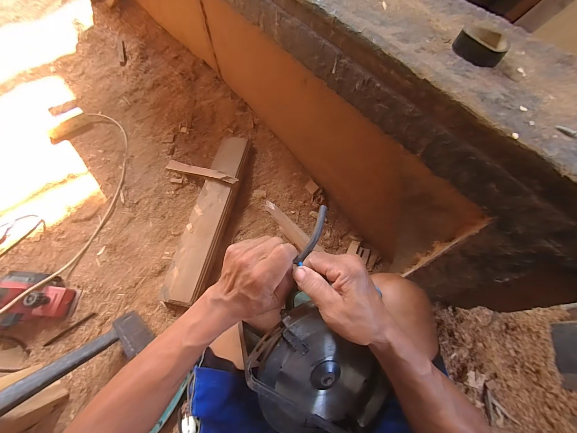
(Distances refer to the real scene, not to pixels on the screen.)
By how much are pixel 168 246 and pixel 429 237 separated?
2.472 ft

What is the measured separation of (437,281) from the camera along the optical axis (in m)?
0.40

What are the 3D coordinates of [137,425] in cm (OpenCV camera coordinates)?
(-17.9, 24.7, 29.1)

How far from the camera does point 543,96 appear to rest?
240mm

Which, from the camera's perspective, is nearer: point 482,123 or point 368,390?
point 482,123

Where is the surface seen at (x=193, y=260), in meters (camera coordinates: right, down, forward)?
(-0.290, 0.135, 0.749)

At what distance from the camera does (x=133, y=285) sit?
75.4cm

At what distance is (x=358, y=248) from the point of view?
78.4cm

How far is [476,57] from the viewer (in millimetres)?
256

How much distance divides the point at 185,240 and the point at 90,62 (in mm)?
1248

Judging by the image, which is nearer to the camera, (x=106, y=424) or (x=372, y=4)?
(x=106, y=424)

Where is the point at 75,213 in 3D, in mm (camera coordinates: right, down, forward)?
(-739, -12, 852)

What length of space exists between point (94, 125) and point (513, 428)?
1.73m

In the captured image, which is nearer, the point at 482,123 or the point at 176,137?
the point at 482,123

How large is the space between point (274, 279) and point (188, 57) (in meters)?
1.32

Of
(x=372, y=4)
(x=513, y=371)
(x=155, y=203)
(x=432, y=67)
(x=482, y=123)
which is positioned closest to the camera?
(x=482, y=123)

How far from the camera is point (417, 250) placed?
1.471ft

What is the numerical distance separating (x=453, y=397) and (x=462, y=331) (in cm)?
41.2

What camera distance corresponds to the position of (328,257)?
282mm

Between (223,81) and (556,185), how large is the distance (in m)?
1.17

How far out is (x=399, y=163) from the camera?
1.996ft

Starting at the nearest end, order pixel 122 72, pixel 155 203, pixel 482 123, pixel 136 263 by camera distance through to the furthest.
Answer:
1. pixel 482 123
2. pixel 136 263
3. pixel 155 203
4. pixel 122 72

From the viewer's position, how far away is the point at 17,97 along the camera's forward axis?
3.857 feet
